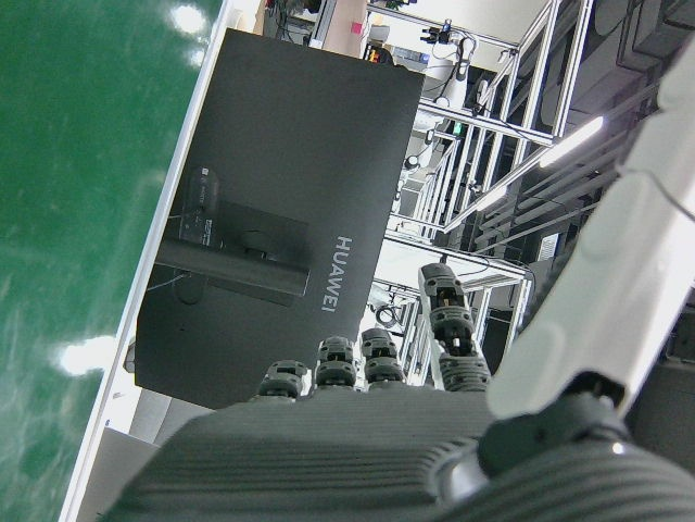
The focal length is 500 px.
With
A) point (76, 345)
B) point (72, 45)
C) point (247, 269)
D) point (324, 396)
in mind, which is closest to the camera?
point (324, 396)

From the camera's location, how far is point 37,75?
13.5 centimetres

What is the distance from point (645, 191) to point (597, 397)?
28 millimetres

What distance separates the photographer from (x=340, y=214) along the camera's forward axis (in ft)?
2.11

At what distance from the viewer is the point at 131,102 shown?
196 mm

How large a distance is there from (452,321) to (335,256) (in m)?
0.47

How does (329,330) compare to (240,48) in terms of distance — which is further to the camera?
(329,330)

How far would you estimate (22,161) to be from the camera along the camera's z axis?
0.457ft

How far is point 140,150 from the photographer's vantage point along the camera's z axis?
0.22 metres

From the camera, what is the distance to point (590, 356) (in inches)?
2.63

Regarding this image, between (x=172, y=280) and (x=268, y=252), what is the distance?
0.460 feet

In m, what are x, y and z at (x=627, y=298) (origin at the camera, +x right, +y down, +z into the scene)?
(0.036, 0.004, 0.066)

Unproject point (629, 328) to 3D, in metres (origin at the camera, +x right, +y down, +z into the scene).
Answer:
(0.037, 0.008, 0.066)

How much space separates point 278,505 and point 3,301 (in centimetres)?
12.4

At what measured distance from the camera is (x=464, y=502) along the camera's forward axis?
2.46 inches

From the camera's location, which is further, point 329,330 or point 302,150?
point 329,330

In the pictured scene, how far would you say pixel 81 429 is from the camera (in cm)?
23.5

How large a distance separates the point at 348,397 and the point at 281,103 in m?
0.58

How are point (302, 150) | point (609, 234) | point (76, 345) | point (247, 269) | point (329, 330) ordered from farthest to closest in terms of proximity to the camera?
point (329, 330) → point (302, 150) → point (247, 269) → point (76, 345) → point (609, 234)

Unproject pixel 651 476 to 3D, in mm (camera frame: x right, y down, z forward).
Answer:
(35, 25, 59)

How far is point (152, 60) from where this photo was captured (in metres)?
0.20

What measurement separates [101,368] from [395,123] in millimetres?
465

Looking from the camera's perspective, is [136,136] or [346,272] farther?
[346,272]
